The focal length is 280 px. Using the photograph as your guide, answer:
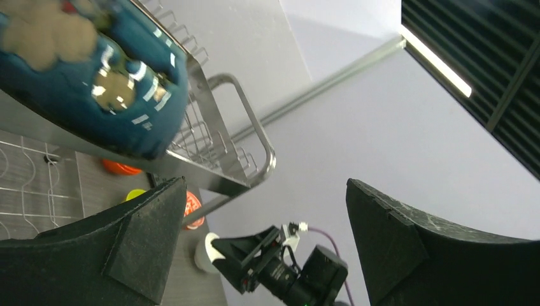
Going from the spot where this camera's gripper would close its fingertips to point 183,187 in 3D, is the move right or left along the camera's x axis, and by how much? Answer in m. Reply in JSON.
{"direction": "left", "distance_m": 0.043}

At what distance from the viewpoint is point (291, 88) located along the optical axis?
100.0 cm

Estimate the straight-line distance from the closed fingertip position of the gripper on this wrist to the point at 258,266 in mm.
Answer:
379

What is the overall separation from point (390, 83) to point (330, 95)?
0.689 ft

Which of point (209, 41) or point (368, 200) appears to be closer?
point (368, 200)

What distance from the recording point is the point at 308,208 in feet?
2.937

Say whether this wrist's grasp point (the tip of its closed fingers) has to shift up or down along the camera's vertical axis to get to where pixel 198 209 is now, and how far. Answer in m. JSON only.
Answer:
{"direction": "down", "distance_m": 0.061}

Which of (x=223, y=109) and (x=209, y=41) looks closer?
(x=209, y=41)

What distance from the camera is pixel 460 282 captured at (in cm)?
6.1

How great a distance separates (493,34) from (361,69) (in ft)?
5.461

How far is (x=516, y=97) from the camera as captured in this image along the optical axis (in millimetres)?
2055

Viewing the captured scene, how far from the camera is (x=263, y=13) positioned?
75.3cm

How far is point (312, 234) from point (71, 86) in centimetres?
81.6

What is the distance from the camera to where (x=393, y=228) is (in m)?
0.093

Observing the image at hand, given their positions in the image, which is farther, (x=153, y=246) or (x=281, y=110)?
(x=281, y=110)

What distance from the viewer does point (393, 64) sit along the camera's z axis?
38.23 inches

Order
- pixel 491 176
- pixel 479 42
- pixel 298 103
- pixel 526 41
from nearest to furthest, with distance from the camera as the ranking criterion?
pixel 491 176 → pixel 298 103 → pixel 526 41 → pixel 479 42

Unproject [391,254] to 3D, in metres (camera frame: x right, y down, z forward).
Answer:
(0.042, 0.034, 0.095)

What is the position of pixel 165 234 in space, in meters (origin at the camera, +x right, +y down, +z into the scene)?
(-0.046, 0.035, 0.120)

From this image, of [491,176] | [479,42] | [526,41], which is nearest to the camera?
[491,176]

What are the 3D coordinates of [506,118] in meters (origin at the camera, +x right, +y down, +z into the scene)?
(2.003, -0.304, 2.299)

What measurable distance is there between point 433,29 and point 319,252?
9.465 ft

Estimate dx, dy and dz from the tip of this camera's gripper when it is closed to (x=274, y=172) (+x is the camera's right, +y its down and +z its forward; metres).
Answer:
(0.018, 0.046, 0.845)

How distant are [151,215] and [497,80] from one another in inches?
110.71

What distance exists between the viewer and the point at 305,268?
1.567 feet

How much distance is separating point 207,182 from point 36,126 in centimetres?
17.4

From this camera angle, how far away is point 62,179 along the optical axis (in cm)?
54.8
